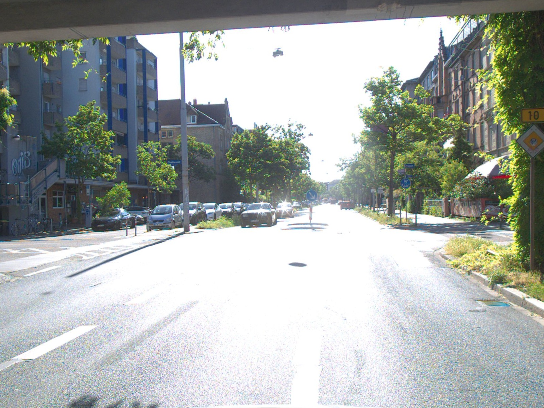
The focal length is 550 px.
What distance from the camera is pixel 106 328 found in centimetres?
679

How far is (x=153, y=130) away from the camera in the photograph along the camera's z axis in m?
76.6

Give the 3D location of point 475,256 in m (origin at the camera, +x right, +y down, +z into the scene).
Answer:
(4.53, 1.12, 12.25)

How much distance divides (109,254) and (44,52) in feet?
23.2

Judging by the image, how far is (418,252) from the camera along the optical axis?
1530cm

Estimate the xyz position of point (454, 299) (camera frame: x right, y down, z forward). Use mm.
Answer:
(2840, 1421, 8584)

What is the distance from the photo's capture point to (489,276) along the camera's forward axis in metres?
10.9

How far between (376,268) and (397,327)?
575 centimetres

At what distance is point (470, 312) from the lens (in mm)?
7691

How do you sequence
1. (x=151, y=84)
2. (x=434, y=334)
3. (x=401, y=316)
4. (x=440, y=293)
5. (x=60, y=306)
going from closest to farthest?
(x=434, y=334) → (x=401, y=316) → (x=60, y=306) → (x=440, y=293) → (x=151, y=84)

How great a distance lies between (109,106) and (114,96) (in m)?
1.34

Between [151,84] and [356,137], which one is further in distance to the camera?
[151,84]

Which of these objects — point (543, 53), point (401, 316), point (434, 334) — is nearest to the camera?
point (434, 334)

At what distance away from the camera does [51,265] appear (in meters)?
14.5

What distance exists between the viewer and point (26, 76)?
179 ft

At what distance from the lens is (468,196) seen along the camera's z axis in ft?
109

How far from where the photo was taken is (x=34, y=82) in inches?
2141

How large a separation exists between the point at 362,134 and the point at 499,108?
94.4ft

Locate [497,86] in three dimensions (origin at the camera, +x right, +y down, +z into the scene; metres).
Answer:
(4.25, -2.11, 10.40)

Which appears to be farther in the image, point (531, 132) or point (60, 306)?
point (531, 132)

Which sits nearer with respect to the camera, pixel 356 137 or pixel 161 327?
pixel 161 327

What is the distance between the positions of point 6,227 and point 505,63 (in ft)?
101

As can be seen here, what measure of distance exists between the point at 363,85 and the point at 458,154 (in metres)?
18.0
